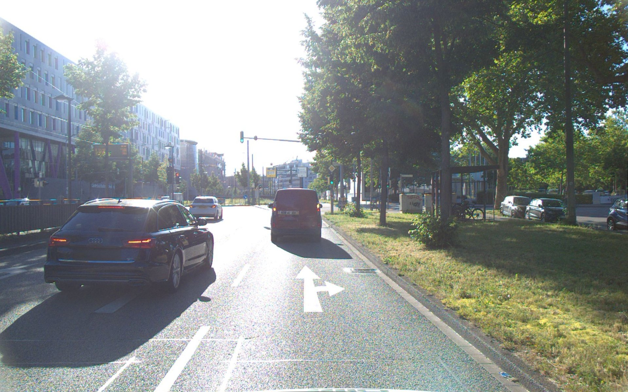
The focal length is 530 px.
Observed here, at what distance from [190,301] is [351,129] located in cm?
1958

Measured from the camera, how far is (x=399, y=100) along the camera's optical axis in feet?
70.4

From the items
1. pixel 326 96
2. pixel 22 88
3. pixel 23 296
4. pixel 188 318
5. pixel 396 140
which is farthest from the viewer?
pixel 326 96

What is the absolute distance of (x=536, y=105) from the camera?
29.9 m

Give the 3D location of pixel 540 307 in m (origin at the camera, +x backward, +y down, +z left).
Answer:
(-6.75, 1.40, -2.83)

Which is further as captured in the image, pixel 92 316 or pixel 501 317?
pixel 92 316

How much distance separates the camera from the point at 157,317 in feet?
23.0

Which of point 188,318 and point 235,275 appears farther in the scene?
point 235,275

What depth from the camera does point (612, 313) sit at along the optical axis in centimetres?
631

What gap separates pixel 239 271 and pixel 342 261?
3310 mm

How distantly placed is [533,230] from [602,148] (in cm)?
6758

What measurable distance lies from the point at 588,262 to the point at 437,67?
6170mm

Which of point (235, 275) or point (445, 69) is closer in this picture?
point (235, 275)

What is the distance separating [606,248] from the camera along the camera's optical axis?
512 inches

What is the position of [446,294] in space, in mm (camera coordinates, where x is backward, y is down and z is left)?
(-7996, 1463, -1933)

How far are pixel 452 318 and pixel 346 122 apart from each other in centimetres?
1874

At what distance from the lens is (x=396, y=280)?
1013 cm

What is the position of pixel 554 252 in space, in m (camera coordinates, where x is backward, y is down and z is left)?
(-12.38, 1.32, -5.53)

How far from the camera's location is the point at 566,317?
6.16 metres

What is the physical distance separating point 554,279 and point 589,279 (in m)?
0.53

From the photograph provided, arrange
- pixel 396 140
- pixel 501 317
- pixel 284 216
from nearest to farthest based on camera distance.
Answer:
pixel 501 317
pixel 284 216
pixel 396 140

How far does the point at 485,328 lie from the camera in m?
5.92

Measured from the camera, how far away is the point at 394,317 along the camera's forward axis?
23.5 ft
